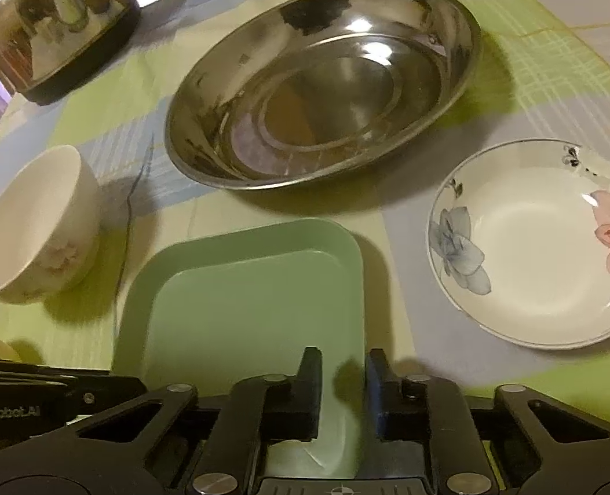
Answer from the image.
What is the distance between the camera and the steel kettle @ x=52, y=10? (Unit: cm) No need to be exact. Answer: 42
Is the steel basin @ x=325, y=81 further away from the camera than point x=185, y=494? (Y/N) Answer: Y.
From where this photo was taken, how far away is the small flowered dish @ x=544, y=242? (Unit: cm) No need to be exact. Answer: 17
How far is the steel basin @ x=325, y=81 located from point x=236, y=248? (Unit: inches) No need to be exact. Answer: 5
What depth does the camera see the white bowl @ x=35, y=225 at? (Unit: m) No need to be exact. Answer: 0.30
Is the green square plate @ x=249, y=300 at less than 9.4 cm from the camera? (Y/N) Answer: N.
